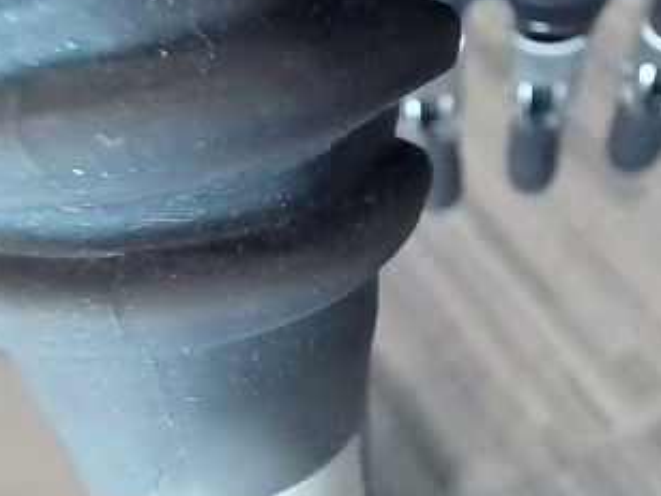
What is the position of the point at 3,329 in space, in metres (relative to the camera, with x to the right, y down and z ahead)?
(-0.028, 0.007, 0.063)

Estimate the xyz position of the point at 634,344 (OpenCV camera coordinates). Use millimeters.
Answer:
(268, 87, 540)

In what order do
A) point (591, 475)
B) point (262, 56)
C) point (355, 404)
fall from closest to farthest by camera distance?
point (262, 56)
point (355, 404)
point (591, 475)

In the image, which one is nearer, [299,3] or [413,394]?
[299,3]

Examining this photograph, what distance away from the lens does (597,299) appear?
1.849 feet

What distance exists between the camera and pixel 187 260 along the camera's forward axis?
0.06 metres

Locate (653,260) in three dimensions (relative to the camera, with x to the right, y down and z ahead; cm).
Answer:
(28.6, 1.2, 53.7)

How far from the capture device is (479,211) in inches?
25.23

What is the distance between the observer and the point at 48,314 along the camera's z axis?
0.06 meters

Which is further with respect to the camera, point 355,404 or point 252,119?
point 355,404

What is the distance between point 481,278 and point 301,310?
590 millimetres

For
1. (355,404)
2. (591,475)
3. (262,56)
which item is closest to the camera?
(262,56)

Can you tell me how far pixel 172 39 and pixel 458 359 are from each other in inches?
24.31

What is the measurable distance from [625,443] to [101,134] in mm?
586

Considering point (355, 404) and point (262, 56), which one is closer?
point (262, 56)

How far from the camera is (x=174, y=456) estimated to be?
0.222 ft

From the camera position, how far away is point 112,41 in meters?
0.05

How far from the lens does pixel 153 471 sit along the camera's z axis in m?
0.07

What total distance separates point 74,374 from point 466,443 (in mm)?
606

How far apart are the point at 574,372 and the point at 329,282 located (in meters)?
0.56

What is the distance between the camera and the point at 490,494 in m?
0.60

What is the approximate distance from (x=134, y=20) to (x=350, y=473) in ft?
0.17

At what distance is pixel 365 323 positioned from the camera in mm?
76
